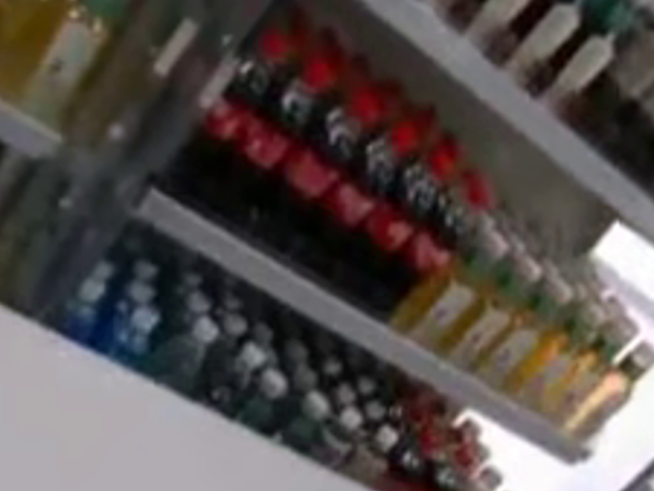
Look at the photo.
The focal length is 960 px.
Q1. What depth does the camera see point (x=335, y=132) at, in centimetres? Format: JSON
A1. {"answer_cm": 120}

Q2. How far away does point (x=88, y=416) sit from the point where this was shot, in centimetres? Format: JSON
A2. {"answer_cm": 55}

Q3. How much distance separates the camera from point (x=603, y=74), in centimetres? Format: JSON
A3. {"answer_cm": 132}

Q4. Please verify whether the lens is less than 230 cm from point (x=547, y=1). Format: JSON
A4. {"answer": true}

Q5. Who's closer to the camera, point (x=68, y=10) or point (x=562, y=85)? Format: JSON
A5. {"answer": "point (x=68, y=10)"}

